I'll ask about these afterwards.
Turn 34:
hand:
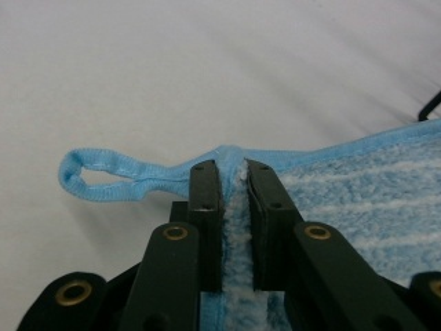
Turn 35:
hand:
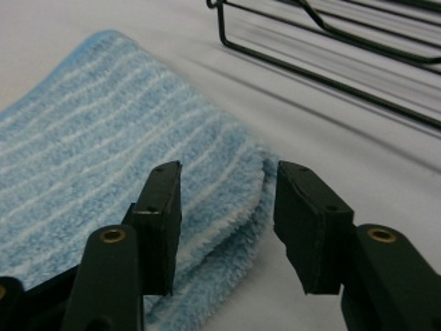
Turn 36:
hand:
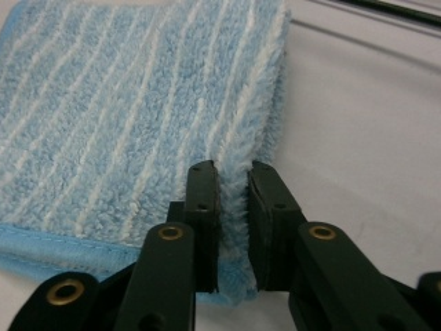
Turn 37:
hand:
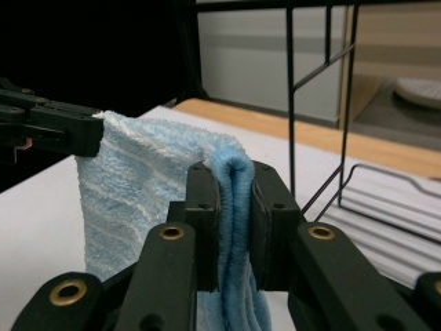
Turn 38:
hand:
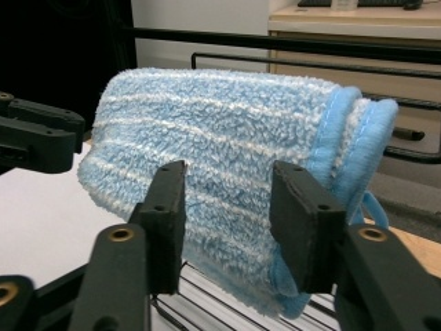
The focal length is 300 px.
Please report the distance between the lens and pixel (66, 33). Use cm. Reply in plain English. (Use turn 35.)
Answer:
Looks like 23.9 cm.
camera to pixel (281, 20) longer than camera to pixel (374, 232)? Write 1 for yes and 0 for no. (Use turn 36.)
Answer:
1
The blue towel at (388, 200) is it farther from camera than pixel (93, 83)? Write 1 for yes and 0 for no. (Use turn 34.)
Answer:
0
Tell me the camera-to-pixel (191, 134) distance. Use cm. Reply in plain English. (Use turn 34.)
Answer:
Around 14.5 cm.
